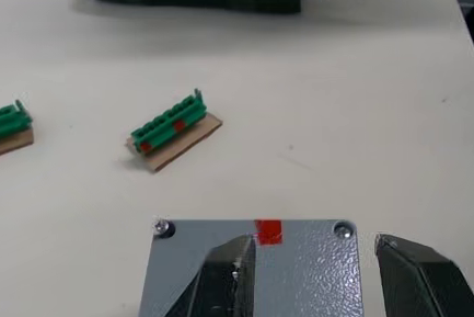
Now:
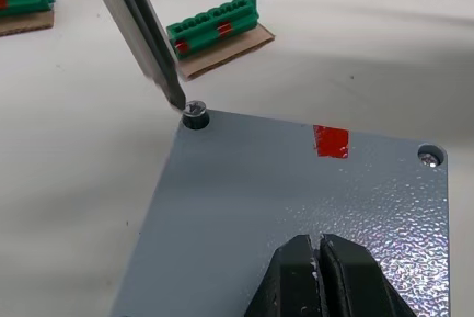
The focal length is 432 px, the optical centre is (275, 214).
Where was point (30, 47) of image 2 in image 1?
[16, 164]
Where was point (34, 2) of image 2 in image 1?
[15, 126]
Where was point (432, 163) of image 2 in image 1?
[346, 234]
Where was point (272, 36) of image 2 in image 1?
[220, 122]
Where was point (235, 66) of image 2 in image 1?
[193, 153]
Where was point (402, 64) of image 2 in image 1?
[332, 129]
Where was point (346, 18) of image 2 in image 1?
[281, 95]
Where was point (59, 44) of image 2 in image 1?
[41, 157]
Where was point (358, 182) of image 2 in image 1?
[293, 259]
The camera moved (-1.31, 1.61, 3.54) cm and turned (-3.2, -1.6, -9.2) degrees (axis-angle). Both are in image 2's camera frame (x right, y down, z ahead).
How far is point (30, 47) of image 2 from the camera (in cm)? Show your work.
Same point in image 1: (16, 164)
Lens distortion: too large to triangulate
Estimated depth ≈ 20.2 cm
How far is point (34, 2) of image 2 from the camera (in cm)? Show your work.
Same point in image 1: (15, 126)
Lens distortion: too large to triangulate
Estimated depth ≈ 20.0 cm
